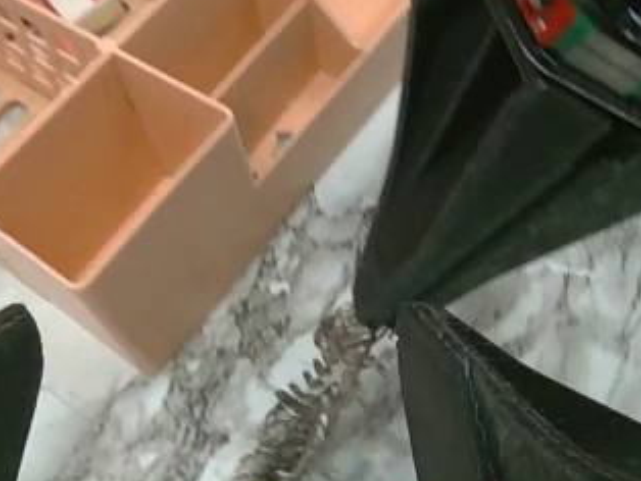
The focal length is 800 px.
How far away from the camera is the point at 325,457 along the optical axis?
0.308 metres

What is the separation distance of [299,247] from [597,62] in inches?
8.48

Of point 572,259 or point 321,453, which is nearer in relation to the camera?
point 321,453

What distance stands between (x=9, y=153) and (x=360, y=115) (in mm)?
160

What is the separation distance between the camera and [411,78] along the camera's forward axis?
202 mm

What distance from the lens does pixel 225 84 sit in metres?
0.320

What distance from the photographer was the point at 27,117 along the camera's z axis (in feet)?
1.312

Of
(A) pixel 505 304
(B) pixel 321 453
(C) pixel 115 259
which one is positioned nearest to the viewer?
(C) pixel 115 259

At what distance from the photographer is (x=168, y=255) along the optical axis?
288 mm

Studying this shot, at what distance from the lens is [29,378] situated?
13.7 cm

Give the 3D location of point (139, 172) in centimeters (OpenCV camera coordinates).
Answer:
(-8.1, -3.1, 35.1)

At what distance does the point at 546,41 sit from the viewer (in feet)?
0.470

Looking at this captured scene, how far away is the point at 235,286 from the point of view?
346 mm

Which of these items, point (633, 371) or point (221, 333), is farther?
point (221, 333)

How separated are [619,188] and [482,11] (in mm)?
52

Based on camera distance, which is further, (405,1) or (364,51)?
(405,1)

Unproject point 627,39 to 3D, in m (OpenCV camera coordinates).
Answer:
(0.055, -0.036, 0.146)

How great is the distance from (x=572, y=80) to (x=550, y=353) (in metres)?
0.189

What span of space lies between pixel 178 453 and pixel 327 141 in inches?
5.78

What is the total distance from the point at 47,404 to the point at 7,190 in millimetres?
96

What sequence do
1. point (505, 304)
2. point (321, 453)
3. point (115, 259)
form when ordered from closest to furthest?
point (115, 259) < point (321, 453) < point (505, 304)

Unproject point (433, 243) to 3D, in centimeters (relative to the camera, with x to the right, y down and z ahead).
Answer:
(2.5, 0.1, 18.4)

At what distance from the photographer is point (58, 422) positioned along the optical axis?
324mm
